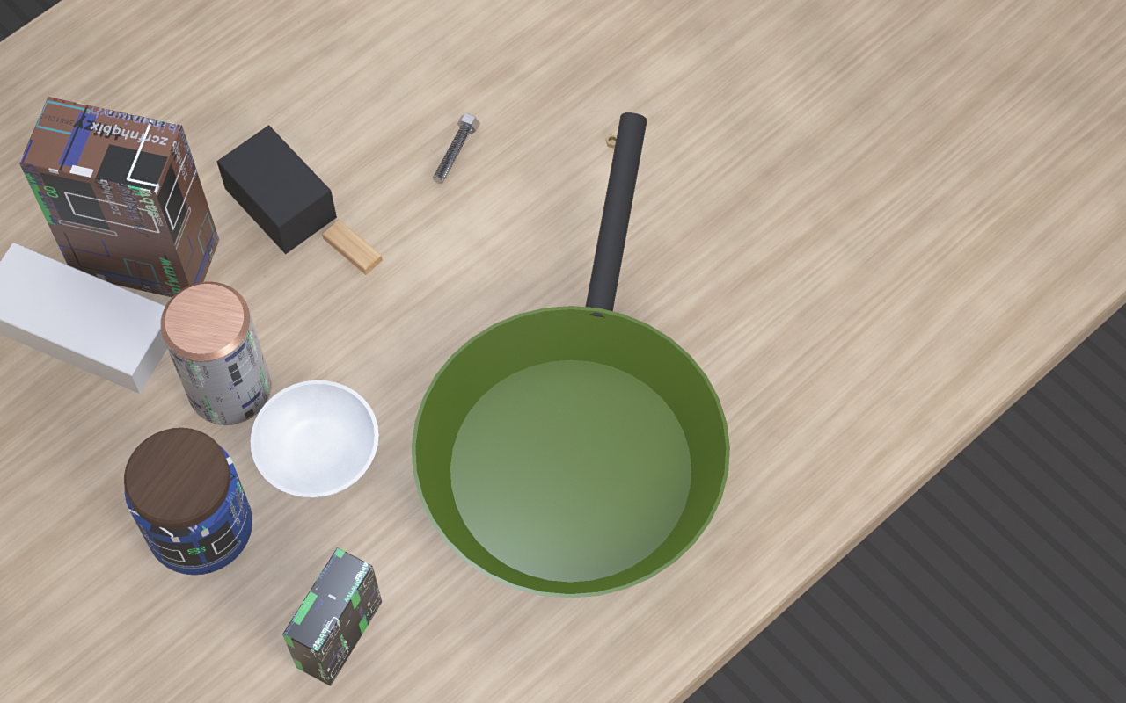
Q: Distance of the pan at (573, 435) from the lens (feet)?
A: Its depth is about 5.1ft.
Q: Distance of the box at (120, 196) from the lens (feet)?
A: Its depth is about 4.9ft.
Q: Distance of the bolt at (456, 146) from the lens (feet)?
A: Its depth is about 5.5ft.
